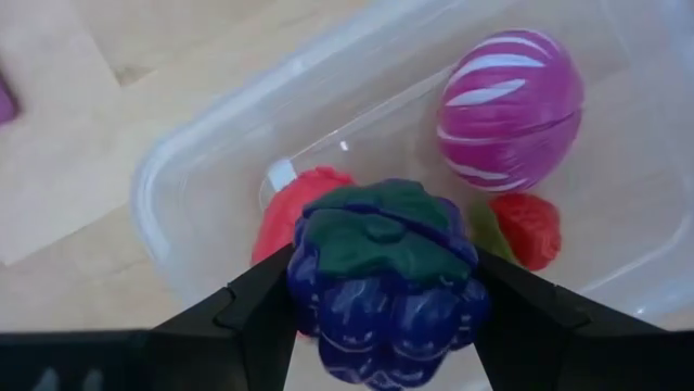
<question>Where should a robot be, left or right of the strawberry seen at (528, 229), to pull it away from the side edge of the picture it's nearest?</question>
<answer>Left.</answer>
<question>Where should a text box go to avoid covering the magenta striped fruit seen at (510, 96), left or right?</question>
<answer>Left.</answer>
